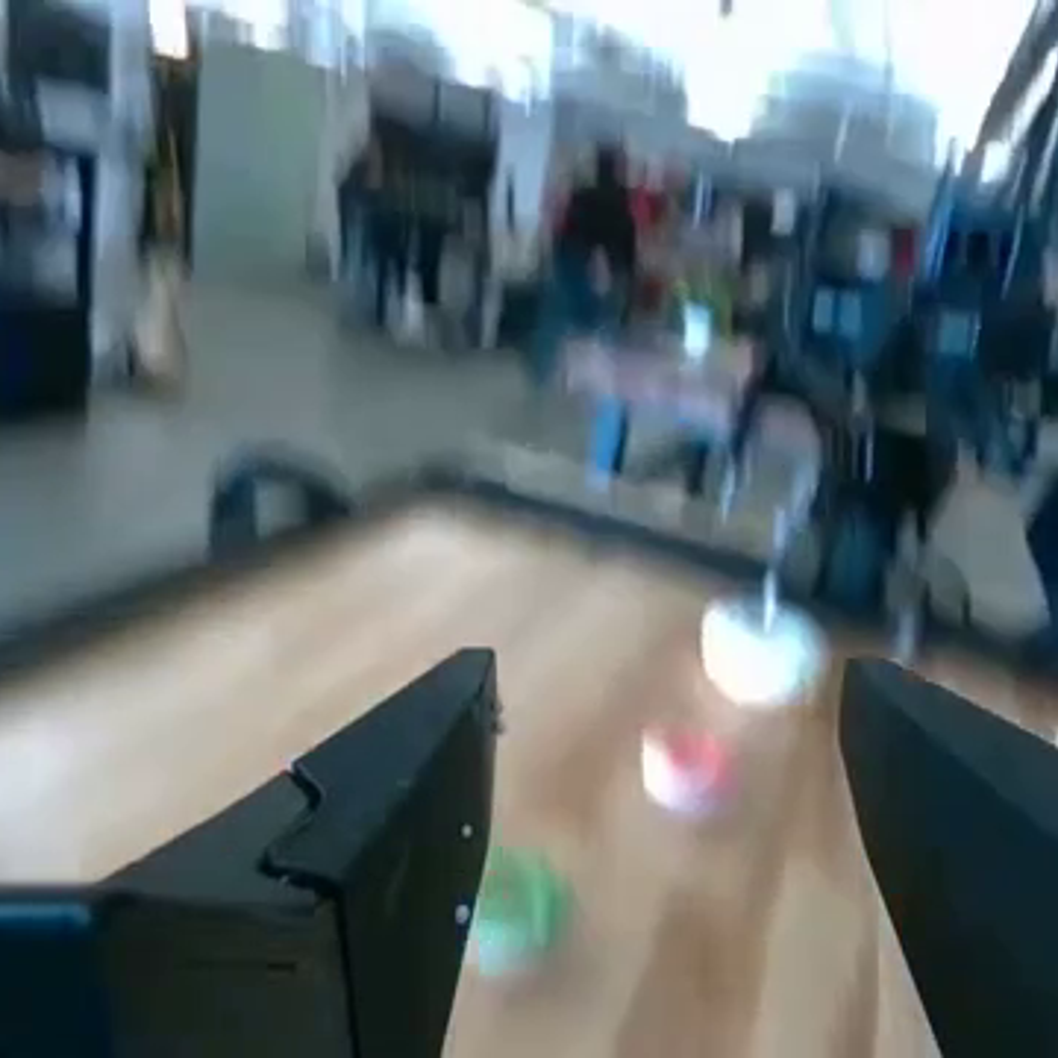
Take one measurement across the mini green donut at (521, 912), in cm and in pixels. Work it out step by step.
Real size ≈ 4.5 cm
Edges: (507, 973), (534, 853)
Size in pixels = √((534 - 507)² + (973 - 853)²) = 123 px
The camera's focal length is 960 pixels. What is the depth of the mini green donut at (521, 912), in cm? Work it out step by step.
Distance = focal length · real size / size in pixels = 960 · 4.5 / 123 = 35.1 cm
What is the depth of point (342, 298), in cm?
470.4
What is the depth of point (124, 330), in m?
3.951
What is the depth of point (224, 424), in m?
3.894
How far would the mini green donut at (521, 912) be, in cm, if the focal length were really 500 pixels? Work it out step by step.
Distance = focal length · real size / size in pixels = 500 · 4.5 / 123 = 18.3 cm
